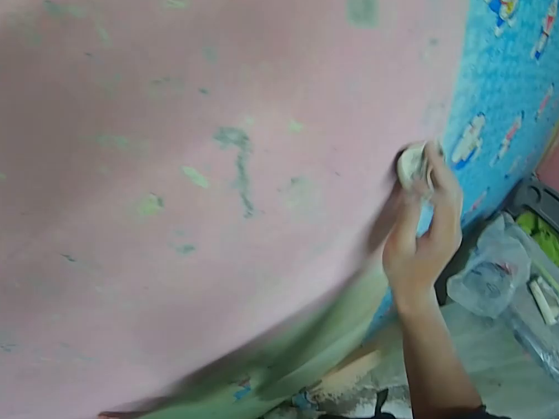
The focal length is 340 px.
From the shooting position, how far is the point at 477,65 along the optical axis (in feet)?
0.92

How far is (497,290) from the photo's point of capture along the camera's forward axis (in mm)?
562

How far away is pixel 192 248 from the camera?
0.21 meters

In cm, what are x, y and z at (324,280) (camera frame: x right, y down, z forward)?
(5.6, 8.6, 41.2)

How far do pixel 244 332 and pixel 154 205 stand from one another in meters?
0.25

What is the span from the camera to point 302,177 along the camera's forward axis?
0.24 metres

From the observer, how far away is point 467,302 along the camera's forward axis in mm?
546

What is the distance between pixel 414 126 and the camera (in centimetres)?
27.8

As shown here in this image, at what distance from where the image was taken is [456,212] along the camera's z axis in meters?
0.31

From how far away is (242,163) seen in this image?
0.19 m

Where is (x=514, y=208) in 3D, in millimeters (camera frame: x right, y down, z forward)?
(876, -35, 1048)

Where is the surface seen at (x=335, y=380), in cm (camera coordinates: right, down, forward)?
(27.5, 75.0, 138.0)

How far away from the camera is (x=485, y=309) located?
1.722 feet
